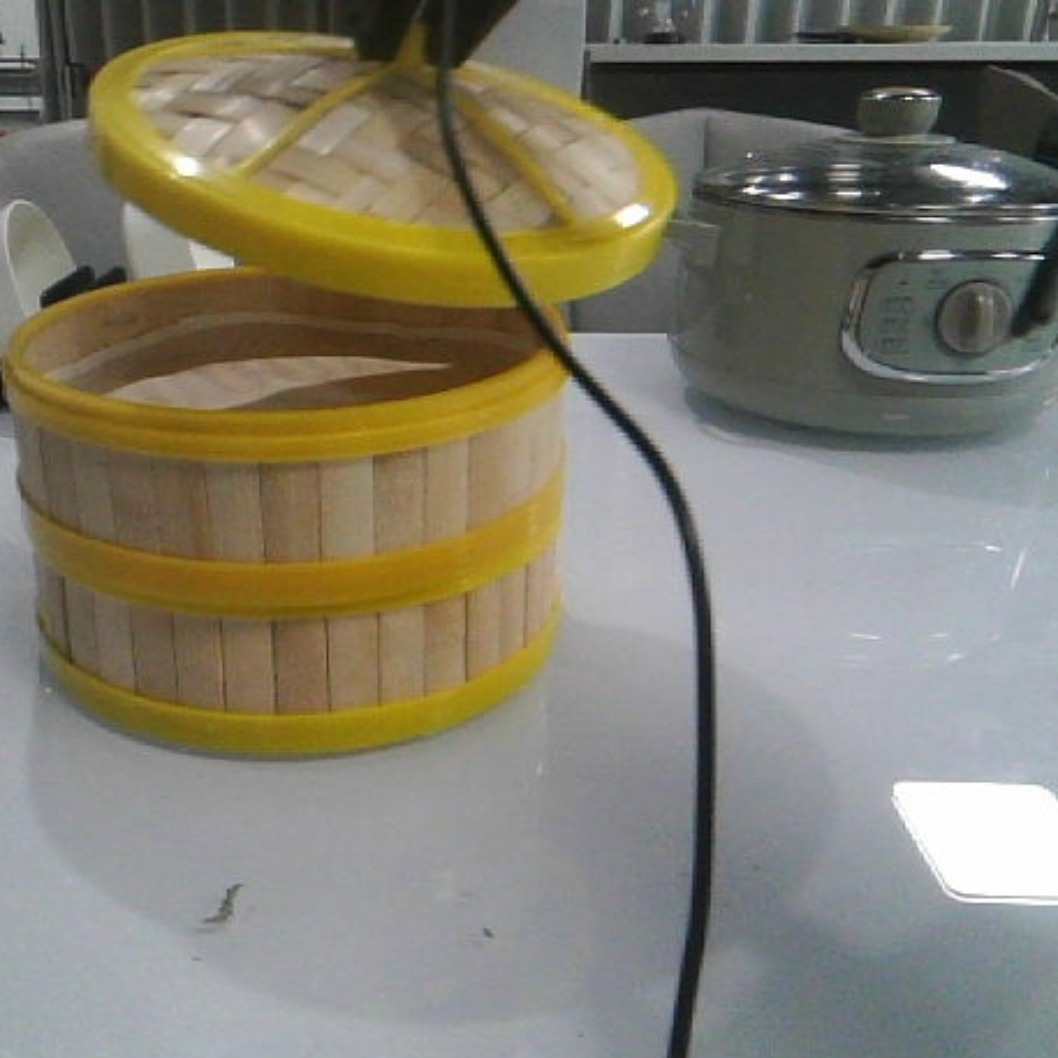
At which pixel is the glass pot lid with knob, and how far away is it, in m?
(897, 158), 0.701 m
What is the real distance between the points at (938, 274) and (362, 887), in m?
0.489
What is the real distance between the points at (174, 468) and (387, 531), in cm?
7.1
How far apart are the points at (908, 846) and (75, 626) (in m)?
0.293
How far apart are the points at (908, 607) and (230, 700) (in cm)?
31.1
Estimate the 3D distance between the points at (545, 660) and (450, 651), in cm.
7.3
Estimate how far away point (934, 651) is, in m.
0.471
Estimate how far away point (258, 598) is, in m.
0.374
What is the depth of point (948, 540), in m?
0.575
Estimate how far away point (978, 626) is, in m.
0.493
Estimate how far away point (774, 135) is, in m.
1.099
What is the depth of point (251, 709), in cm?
39.3
